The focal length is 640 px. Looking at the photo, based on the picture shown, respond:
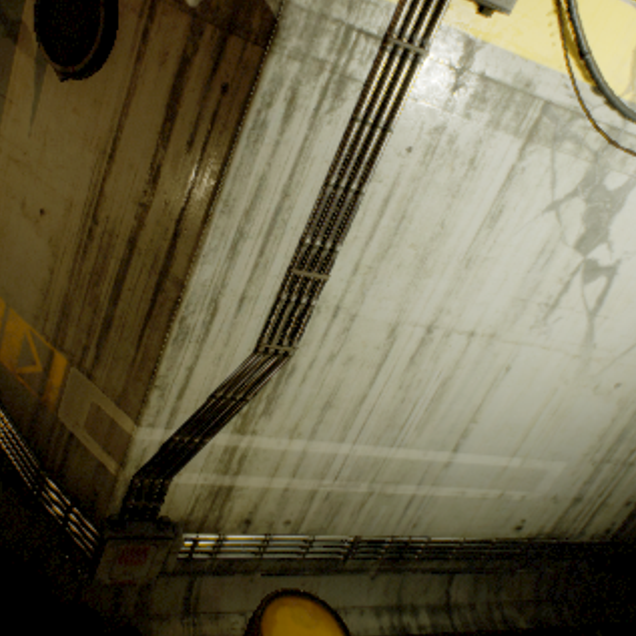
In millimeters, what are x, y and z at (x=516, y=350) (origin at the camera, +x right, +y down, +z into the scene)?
(1675, 247, 5771)

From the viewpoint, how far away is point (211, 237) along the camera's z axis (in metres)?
4.11

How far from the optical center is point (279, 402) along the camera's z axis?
5.13m

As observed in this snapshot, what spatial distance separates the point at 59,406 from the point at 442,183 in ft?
11.5

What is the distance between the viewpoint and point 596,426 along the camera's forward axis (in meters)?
6.82

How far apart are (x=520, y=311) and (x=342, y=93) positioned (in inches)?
102

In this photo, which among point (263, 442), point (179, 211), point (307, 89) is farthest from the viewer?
point (263, 442)

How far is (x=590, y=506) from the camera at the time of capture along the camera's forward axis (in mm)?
7639

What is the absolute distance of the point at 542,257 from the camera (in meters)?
5.27

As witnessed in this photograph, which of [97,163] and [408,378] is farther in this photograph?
[408,378]

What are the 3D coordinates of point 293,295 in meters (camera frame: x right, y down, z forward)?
(-0.19, -0.17, 4.56)

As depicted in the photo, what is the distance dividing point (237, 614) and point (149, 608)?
2.81ft

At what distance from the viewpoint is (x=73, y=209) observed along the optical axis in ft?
15.4

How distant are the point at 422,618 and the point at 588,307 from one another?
373 centimetres

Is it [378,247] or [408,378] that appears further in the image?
[408,378]

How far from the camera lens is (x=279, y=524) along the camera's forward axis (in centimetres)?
596

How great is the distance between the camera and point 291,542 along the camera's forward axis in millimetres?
6130

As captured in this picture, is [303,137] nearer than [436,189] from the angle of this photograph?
Yes

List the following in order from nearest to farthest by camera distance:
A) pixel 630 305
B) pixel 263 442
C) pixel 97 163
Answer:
pixel 97 163, pixel 263 442, pixel 630 305

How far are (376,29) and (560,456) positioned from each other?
16.0 feet

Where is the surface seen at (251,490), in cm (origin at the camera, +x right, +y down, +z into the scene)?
(-59, 144, 558)

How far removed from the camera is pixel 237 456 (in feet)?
17.4

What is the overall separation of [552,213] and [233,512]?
11.7 ft
